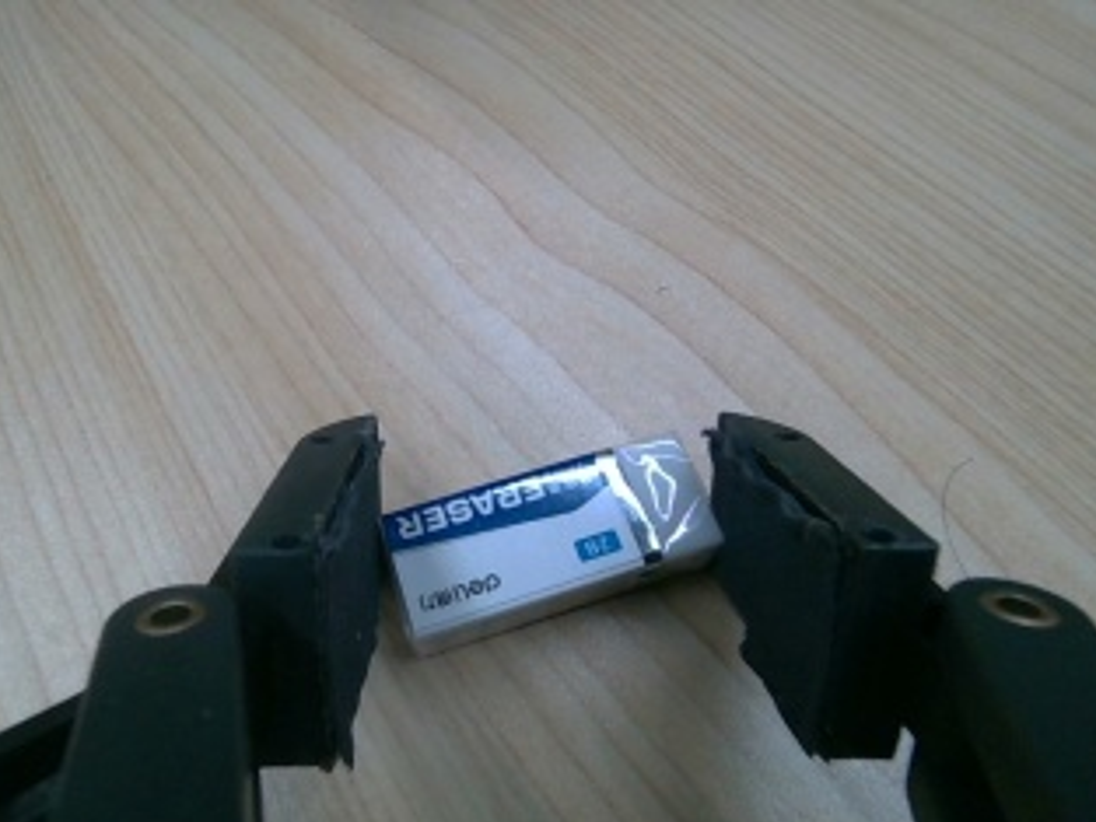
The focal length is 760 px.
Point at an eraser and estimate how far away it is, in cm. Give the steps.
Location: (562, 533)
Opposite edges: (400, 587), (703, 490)
Span in the image = √((703 − 400)² + (587 − 490)²) = 318 px
Physical span ≈ 3.7 cm
Distance from the camera = focal length × physical span ÷ span in the image = 760 × 3.7 ÷ 318 = 8.8 cm
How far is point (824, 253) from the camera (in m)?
0.138
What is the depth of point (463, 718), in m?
0.099
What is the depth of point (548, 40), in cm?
16.7
